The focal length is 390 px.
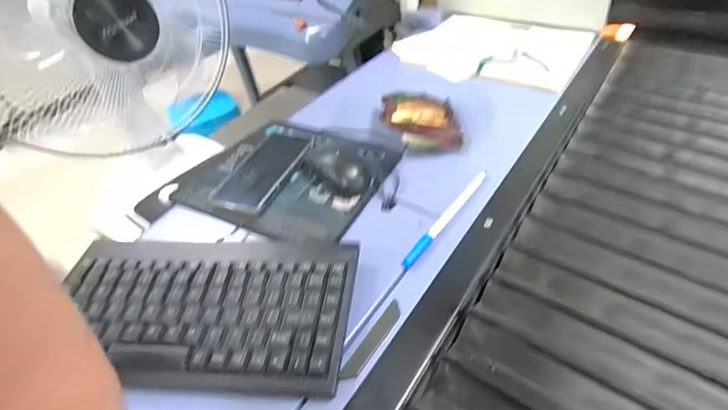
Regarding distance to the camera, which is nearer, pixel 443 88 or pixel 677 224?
pixel 677 224

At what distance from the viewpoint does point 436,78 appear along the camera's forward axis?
69.6cm

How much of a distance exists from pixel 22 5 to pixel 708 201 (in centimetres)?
107.7

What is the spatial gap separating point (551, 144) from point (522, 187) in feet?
0.345

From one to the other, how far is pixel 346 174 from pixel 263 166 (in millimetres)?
129

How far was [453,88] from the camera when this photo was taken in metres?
0.668

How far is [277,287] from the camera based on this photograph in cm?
37.9

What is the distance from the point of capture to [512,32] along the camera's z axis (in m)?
0.742

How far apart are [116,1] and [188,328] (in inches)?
23.08

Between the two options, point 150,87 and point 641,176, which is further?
point 150,87

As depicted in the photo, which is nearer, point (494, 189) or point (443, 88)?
point (494, 189)

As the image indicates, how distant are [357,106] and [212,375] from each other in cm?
46.3

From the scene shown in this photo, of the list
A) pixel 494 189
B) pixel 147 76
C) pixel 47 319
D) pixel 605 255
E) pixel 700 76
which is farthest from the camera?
pixel 147 76

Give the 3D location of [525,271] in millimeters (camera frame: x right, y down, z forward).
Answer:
(168, 69, 401)

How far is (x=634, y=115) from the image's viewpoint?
0.561 metres

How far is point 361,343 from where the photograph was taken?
0.354 metres

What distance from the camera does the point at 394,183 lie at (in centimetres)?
49.9

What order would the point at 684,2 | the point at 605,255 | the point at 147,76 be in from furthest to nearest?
the point at 684,2
the point at 147,76
the point at 605,255

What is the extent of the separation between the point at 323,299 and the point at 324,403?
0.273 feet

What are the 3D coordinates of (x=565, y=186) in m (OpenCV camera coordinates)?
(0.250, -0.023, 0.470)

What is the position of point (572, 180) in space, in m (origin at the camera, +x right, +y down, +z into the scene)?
(0.264, -0.031, 0.477)

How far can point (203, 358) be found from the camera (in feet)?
1.122

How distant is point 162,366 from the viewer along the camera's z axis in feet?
1.123
